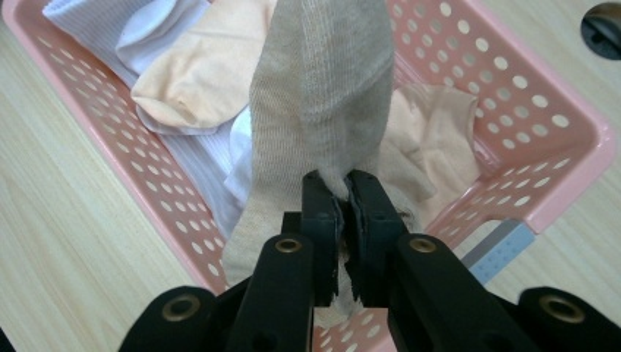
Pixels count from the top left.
What's the distance to point (533, 217) from the camera position? About 0.154 meters.
What's the distance to the beige sock seen at (322, 96) from the camera position? About 0.085 meters.
What's the distance to point (207, 225) from the camera position? About 0.211 meters.
What's the distance to point (457, 260) from the camera position? About 0.066 meters.
What's the distance to point (361, 65) from the camera position? About 0.088 meters.
What's the distance to point (82, 323) from the camera position? About 0.244 meters.
